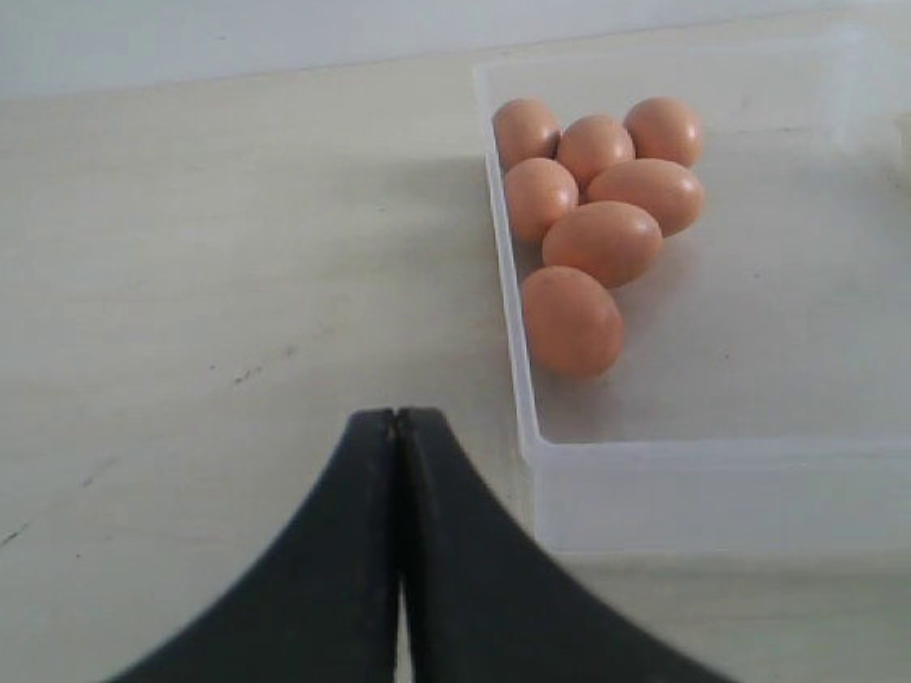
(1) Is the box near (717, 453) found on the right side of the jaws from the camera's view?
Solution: Yes
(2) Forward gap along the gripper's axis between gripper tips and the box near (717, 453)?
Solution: Around 10.1 centimeters
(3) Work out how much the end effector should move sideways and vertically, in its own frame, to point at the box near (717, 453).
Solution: 9.6 centimeters right, then 6.6 centimeters down
